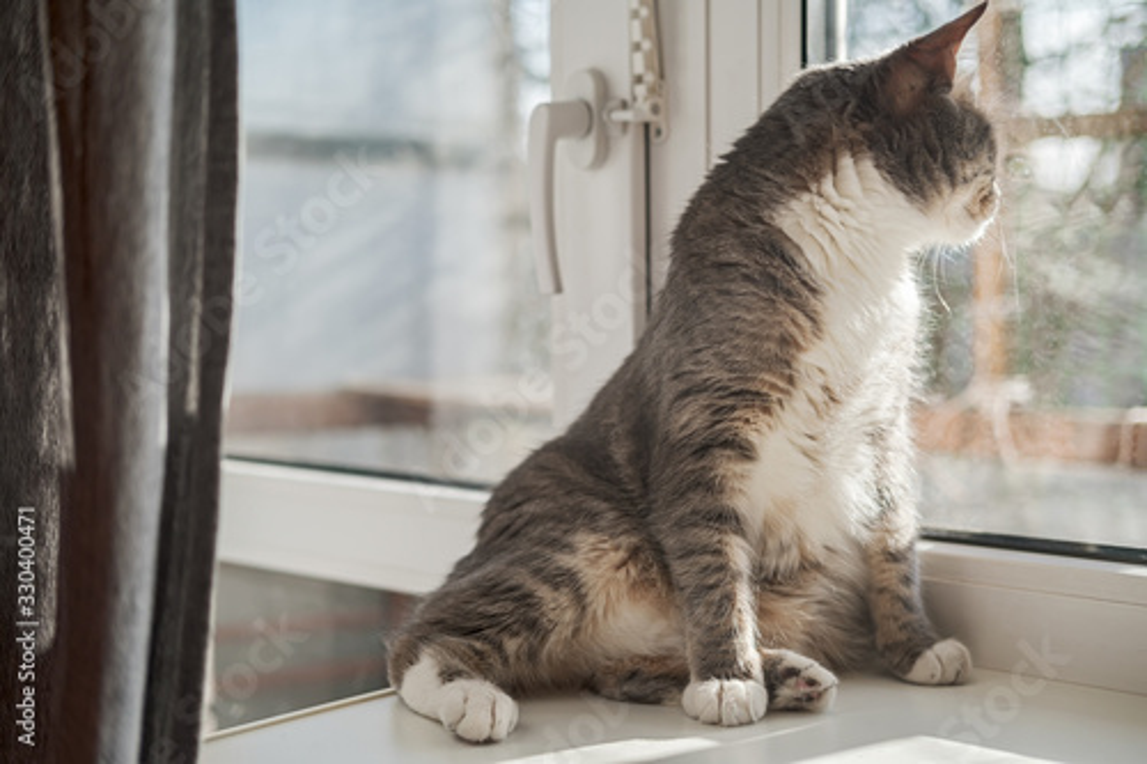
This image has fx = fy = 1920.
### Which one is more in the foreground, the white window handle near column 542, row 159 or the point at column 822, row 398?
point at column 822, row 398

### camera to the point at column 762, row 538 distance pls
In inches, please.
39.5

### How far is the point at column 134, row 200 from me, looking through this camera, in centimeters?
93.1

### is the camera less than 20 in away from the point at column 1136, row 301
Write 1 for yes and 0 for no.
0

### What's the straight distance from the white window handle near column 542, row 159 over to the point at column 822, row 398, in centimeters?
25.0

